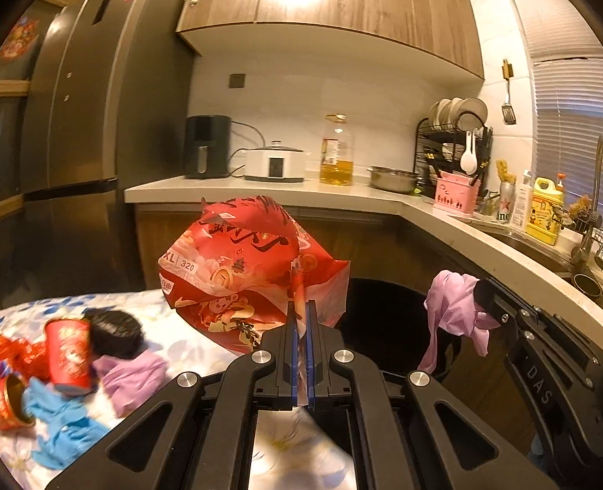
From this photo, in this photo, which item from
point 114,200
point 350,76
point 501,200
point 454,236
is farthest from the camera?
point 350,76

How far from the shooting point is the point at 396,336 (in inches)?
14.80

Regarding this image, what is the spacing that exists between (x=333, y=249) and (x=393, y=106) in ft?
3.160

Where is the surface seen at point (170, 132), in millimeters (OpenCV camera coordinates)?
(-634, -550, 957)

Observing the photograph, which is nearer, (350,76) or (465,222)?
(465,222)

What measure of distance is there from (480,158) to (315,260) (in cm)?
117.4

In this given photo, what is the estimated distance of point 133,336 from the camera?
231mm

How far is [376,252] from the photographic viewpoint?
2.739 ft

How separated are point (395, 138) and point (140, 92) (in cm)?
128.4

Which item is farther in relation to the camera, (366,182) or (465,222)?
(366,182)

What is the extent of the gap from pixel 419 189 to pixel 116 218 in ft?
4.712

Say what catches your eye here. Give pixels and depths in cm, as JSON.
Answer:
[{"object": "floral-clothed worktop", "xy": [194, 339], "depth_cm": 32.1}, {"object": "crumpled red plastic bag", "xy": [248, 269], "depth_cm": 13.7}]

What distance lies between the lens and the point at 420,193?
122.4 cm

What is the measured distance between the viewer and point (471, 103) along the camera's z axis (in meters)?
0.752

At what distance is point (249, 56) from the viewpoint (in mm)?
1013

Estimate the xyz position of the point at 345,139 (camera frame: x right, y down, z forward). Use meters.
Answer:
(0.198, -0.478, 1.010)

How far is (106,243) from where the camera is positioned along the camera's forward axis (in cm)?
63.1

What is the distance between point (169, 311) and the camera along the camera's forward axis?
379 millimetres
